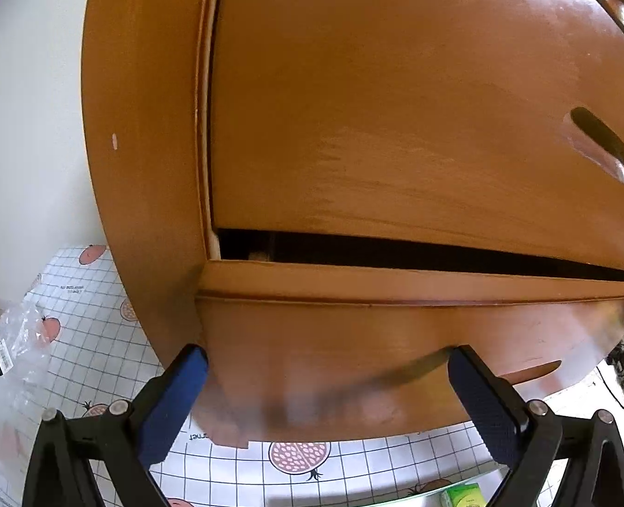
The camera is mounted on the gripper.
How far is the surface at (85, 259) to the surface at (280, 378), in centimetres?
58.0
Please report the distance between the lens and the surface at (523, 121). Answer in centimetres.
7.9
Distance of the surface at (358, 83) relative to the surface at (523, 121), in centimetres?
6.8
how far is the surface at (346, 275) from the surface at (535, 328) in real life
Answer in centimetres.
10.9
